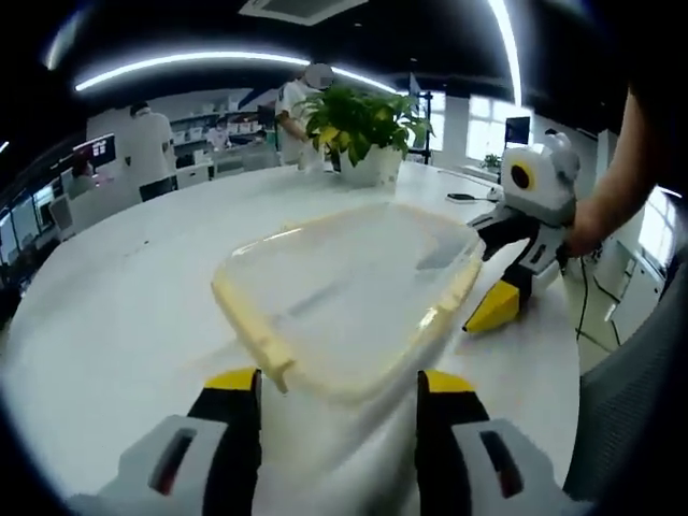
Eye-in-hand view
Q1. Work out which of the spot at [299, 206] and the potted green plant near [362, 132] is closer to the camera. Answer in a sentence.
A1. That's the spot at [299, 206].

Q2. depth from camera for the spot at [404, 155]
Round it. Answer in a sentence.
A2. The depth is 24 inches.

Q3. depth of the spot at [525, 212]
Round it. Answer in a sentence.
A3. Its depth is about 7 inches.

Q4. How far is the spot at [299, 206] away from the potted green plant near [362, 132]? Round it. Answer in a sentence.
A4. I'd say 11 inches.

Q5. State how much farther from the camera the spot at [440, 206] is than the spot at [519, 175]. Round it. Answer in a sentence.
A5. The spot at [440, 206] sits 13 inches further back.

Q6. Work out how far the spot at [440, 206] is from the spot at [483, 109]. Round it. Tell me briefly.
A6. Looks like 221 inches.

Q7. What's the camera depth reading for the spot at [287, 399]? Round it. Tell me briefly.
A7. About 5 inches from the camera.

